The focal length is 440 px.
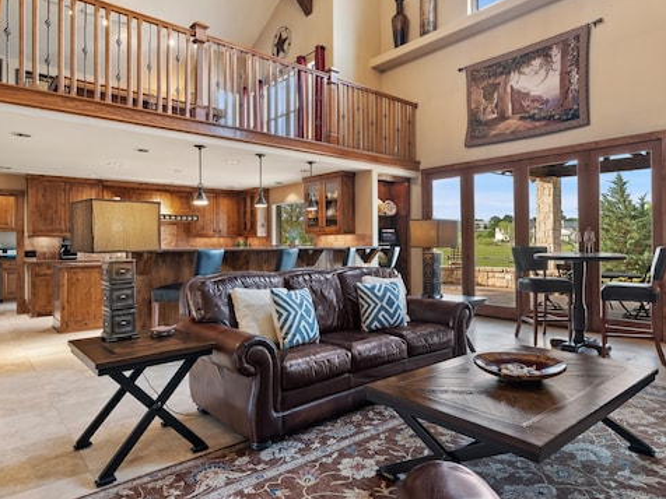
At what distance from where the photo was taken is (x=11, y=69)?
7.96m

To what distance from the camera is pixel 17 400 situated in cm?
340

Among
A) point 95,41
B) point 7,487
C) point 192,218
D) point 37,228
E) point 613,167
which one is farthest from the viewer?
point 192,218

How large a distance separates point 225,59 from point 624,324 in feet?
18.7

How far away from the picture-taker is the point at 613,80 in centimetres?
515

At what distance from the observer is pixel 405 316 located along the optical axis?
346 cm

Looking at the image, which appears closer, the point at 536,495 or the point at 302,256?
the point at 536,495

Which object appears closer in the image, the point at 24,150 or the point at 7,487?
the point at 7,487

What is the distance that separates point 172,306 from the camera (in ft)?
16.7

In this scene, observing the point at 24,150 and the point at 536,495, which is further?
the point at 24,150

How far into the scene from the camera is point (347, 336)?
312cm

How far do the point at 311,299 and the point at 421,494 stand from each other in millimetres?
2237

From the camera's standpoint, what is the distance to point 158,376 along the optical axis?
3.91 m

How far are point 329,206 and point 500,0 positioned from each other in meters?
3.96

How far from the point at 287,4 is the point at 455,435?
8760mm

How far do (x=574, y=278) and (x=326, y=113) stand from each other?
13.7ft

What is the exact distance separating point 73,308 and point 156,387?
3.20 m

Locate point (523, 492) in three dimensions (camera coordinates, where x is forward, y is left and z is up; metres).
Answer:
(1.91, -0.84, -1.07)

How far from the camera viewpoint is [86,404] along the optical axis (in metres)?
3.27

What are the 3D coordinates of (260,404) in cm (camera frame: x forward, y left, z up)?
(238, 38, -83)

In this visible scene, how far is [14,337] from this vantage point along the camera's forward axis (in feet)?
18.9

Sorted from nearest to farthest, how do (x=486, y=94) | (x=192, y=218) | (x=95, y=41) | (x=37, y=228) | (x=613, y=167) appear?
(x=95, y=41) < (x=613, y=167) < (x=486, y=94) < (x=37, y=228) < (x=192, y=218)

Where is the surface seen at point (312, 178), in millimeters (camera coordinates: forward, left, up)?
(7627, 340, 1247)
